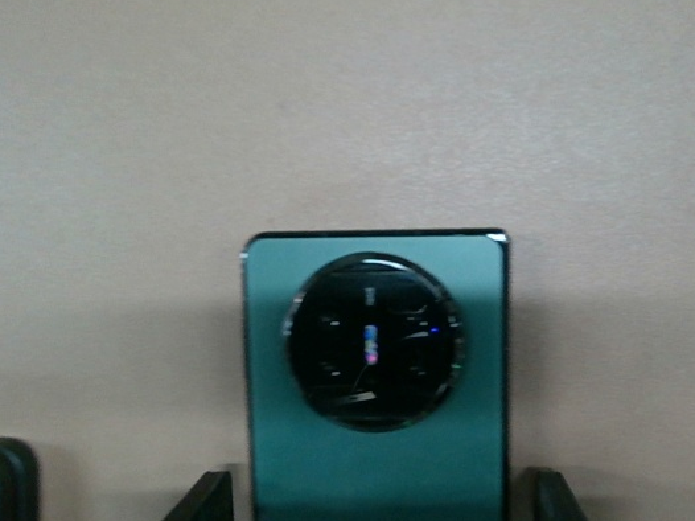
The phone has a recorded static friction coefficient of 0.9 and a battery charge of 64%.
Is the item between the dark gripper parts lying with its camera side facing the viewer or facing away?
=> Facing the viewer
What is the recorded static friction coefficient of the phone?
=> 0.9
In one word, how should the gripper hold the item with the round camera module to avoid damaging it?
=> Gently
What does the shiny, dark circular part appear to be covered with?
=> Glossy glass
